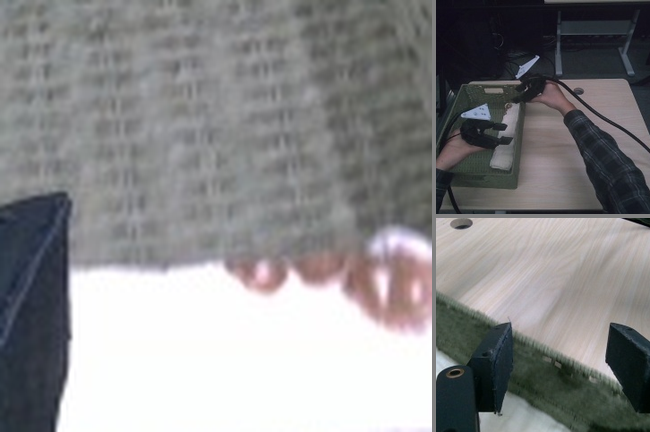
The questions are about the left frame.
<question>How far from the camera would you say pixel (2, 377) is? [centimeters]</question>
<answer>7.0 cm or so.</answer>
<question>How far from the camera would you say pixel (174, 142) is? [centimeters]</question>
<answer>30.6 cm or so.</answer>
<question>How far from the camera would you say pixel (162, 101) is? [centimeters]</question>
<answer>31.4 cm or so.</answer>
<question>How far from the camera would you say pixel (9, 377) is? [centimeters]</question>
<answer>7.2 cm or so.</answer>
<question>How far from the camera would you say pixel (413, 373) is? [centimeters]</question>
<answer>24.7 cm or so.</answer>
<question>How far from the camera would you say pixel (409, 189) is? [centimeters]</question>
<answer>30.2 cm or so.</answer>
